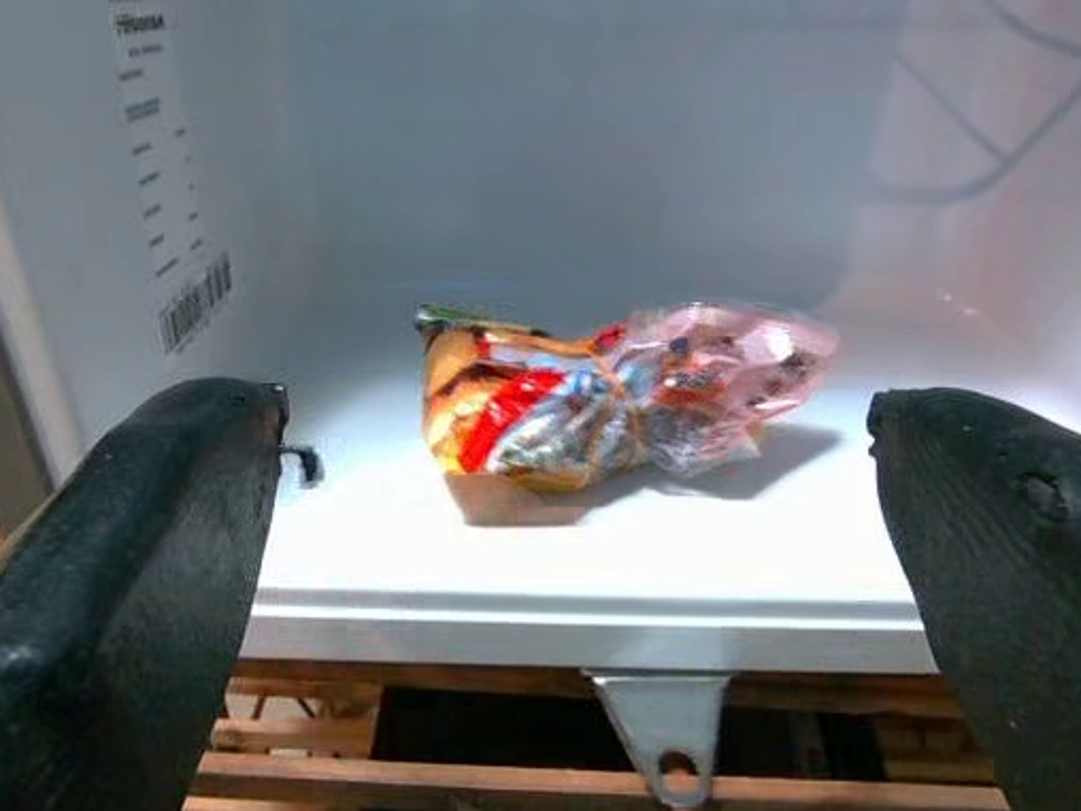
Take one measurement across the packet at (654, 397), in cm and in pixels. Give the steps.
Real span ~ 14.1 cm
Endpoints: (421, 401), (806, 395)
Apparent span = sqrt((806 - 421)**2 + (401 - 395)**2) = 385 px
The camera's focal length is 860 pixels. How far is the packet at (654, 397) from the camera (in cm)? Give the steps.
Distance from the camera = focal length * real span / apparent span = 860 * 14.1 / 385 = 31.5 cm
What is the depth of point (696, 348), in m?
0.322
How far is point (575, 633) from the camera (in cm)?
26.1
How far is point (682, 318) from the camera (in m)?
0.339
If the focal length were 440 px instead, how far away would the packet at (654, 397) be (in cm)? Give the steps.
Distance from the camera = focal length * real span / apparent span = 440 * 14.1 / 385 = 16.1 cm
